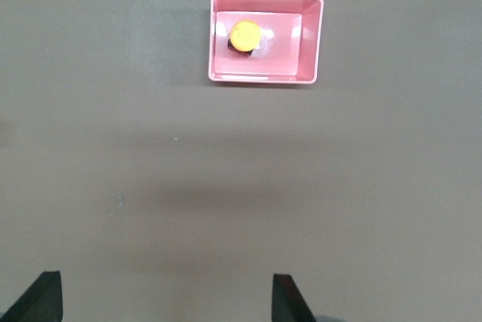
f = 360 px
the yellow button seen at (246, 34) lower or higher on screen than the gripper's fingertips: higher
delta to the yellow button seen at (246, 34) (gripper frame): 80 mm right, 175 mm up, 314 mm forward
